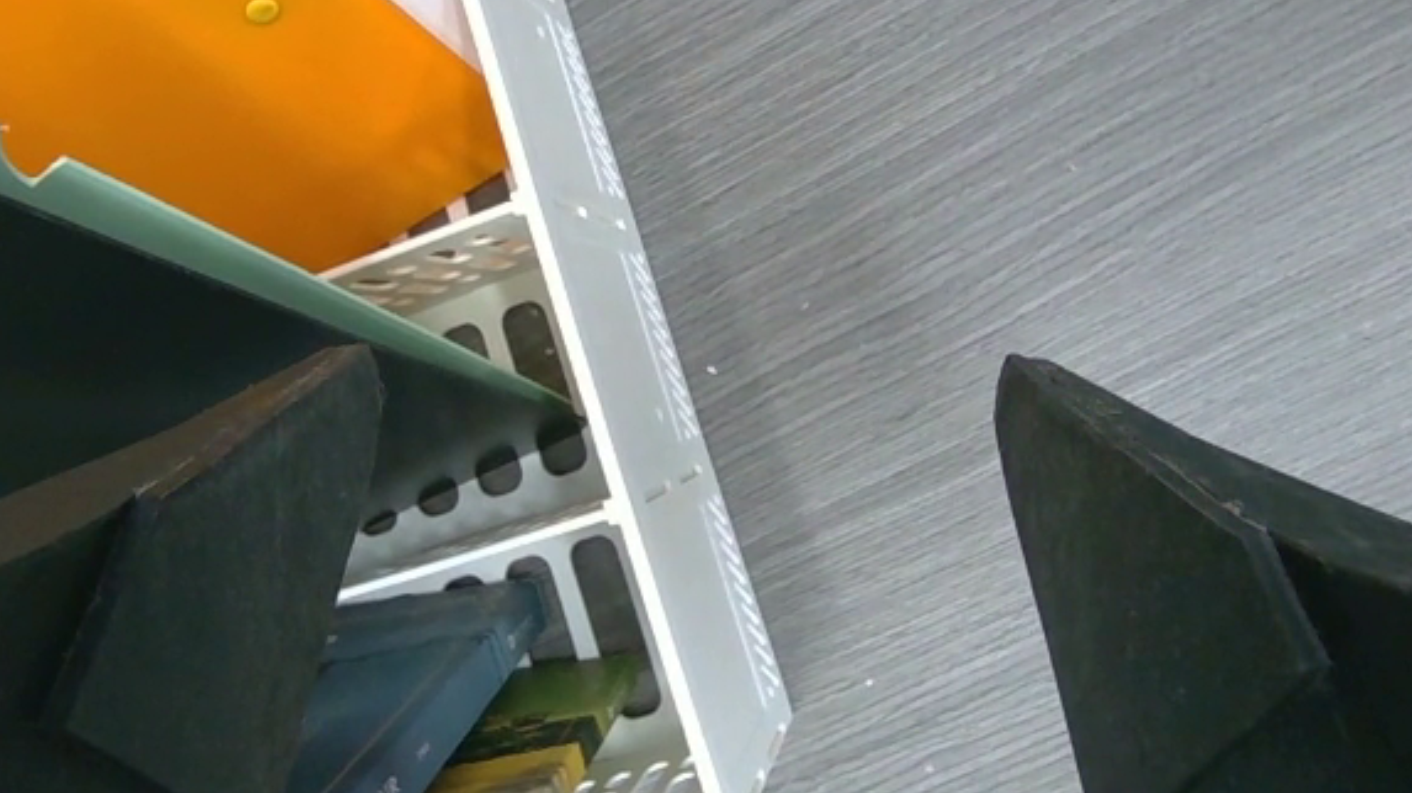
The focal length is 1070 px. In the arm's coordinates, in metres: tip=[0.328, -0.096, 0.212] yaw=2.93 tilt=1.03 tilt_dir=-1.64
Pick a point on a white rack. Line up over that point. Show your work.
White rack: pixel (545, 252)
Going straight down, the gripper lands at: (832, 385)
Error right in the picture ~ -0.062 m
Error up in the picture ~ 0.033 m
Picture right, in the arm's axes = (cos(yaw), sin(yaw)) = (cos(2.93), sin(2.93)) = (-0.978, 0.210)
Picture up, in the arm's axes = (-sin(yaw), cos(yaw)) = (-0.210, -0.978)
Move = error right * picture right + error up * picture up = -0.062 * (-0.978, 0.210) + 0.033 * (-0.210, -0.978) = (0.054, -0.045) m
New position = tip + move = (0.328, -0.096) + (0.054, -0.045) = (0.382, -0.141) m
Length of the move = sqrt(0.054**2 + (-0.045)**2) = 0.070 m
Lined up already (within 0.02 m)? 0.070 >= 0.02, so no
